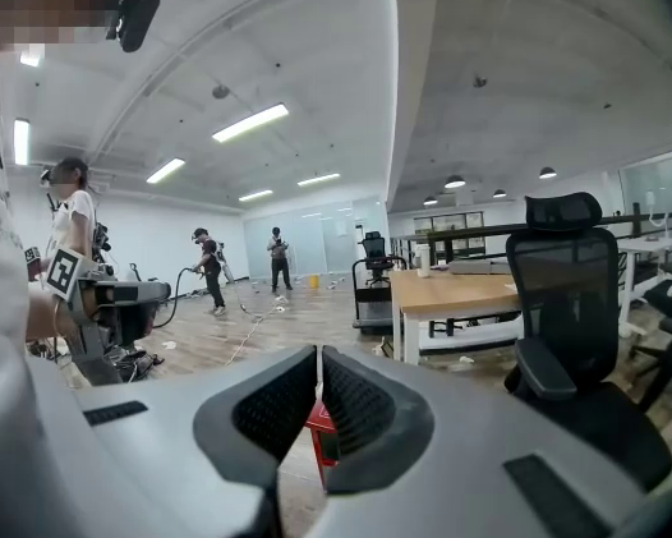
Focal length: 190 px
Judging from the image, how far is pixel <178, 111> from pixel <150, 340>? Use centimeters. The distance from pixel <178, 111> to pixel <150, 340> is 372.2 cm.
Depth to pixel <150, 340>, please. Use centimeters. From where the picture was taken, pixel <150, 340> is about 195.8 cm away.
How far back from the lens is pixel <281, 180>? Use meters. Seen from the camera, pixel <281, 180> lies at a depth of 5.912 m.
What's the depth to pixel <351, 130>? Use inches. Pixel <351, 130> lies at roughly 150.5 in from the camera.
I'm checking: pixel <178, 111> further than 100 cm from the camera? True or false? true
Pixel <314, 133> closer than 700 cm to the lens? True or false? true
